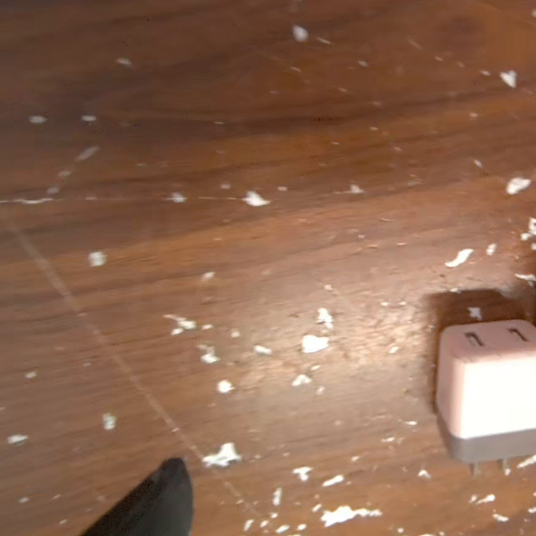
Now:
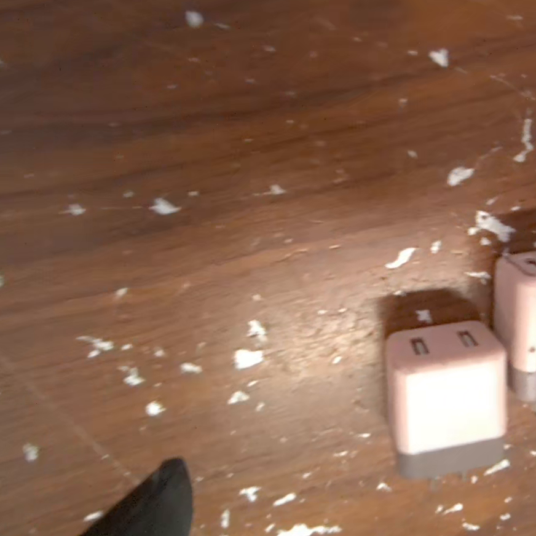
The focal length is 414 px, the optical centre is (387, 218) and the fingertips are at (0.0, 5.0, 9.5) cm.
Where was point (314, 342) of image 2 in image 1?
[375, 332]
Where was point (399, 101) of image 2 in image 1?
[470, 115]
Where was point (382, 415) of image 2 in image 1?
[430, 404]
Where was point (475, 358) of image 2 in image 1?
[527, 352]
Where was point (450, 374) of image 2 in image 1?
[504, 365]
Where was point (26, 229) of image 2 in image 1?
[132, 213]
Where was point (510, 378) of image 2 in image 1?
out of view
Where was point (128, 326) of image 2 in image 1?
[210, 308]
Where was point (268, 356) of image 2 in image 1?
[332, 342]
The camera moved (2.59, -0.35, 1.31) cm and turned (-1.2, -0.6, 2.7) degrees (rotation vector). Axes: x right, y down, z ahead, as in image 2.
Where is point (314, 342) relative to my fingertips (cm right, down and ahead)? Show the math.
Same point in image 1: (375, 332)
Lens distortion: small
Corrected for the turn = (375, 332) rotated by (1.2, 0.6, -2.7) degrees = (385, 323)
Shift in x = 385 - 314 = 71 px
Pixels from centre = 385 - 387 = -2 px
Depth = (focal length * move right - pixels from centre * move ahead) / shift = (414 * 2.59 - (-2) * 1.31) / 71 = (1072.26 - (-2.62)) / 71 = 1074.88 / 71 = 15.1 cm
Right of the camera ~ -2.7 cm
Down from the camera ~ 4.2 cm
From the fingertips = (right, down, depth) - fingertips = (-2.7, 4.2, 15.1) - (0.0, 5.0, 9.5) = (-2.7, -0.8, 5.6) cm
Would closing now pinch that exact spot? no
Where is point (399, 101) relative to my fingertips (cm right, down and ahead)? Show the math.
Same point in image 1: (470, 115)
Lens distortion: small
Corrected for the turn = (470, 115) rotated by (1.2, 0.6, -2.7) degrees = (470, 102)
Shift in x = 470 - 399 = 71 px
Pixels from centre = 470 - 387 = 83 px
Depth = (focal length * move right - pixels from centre * move ahead) / shift = (414 * 2.59 - 83 * 1.31) / 71 = (1072.26 - 108.73) / 71 = 963.53 / 71 = 13.6 cm
Right of the camera ~ 0.4 cm
Down from the camera ~ -3.6 cm
From the fingertips = (right, down, depth) - fingertips = (0.4, -3.6, 13.6) - (0.0, 5.0, 9.5) = (0.4, -8.6, 4.1) cm
Would closing now pinch that exact spot? no
